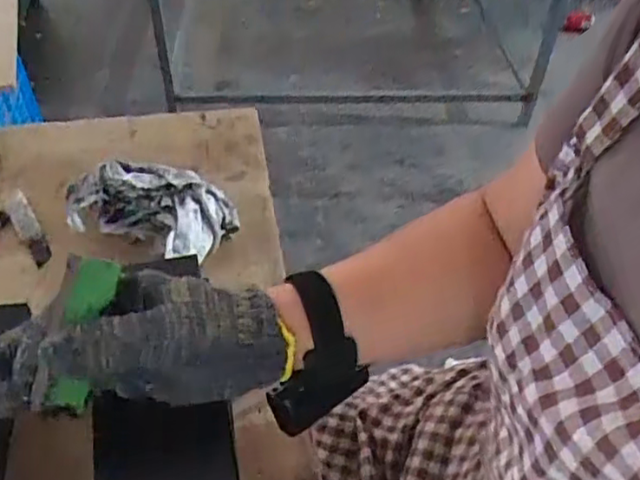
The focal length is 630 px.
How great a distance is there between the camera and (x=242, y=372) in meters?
0.372

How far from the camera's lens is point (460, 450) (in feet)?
1.502

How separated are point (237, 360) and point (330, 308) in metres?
0.072

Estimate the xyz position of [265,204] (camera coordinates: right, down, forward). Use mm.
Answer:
(-55, -36, 640)

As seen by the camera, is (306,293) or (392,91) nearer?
(306,293)

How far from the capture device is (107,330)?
33.5cm

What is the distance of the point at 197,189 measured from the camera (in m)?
0.574

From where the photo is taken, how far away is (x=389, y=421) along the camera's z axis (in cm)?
53.6

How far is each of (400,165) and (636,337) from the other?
144.8cm

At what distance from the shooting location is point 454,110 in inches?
71.40

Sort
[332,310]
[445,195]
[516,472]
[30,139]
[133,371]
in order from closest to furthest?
[516,472]
[133,371]
[332,310]
[30,139]
[445,195]

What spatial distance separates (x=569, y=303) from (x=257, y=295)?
18.5cm

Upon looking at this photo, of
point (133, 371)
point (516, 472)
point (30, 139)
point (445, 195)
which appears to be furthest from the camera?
point (445, 195)

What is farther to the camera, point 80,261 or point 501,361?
point 80,261

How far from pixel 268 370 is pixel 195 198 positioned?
0.240 metres

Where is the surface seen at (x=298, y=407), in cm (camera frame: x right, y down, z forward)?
(-1.4, 11.3, 42.4)

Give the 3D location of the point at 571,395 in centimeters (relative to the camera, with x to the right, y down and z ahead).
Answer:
(10.2, 6.3, 25.4)

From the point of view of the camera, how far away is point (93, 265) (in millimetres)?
349

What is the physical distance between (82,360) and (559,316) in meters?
0.235

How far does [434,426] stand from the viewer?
48.8 centimetres

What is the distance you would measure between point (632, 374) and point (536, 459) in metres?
0.060

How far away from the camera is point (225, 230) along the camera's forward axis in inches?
23.70
